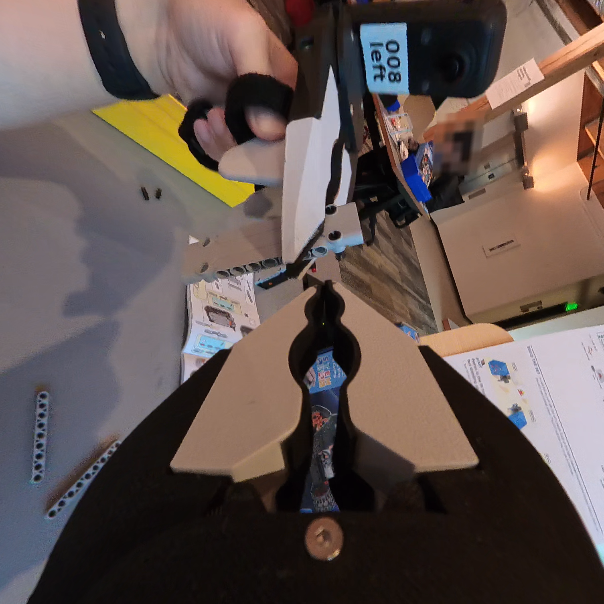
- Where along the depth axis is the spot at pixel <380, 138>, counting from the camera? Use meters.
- 2.434 meters
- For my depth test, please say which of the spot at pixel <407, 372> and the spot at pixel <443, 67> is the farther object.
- The spot at pixel <443, 67>
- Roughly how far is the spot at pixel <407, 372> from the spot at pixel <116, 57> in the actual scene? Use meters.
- 0.258 meters
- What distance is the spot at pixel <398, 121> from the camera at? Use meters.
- 2.549 meters
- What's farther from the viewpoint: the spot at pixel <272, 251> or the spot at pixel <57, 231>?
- The spot at pixel <57, 231>
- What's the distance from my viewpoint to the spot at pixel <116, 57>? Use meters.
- 0.217 meters
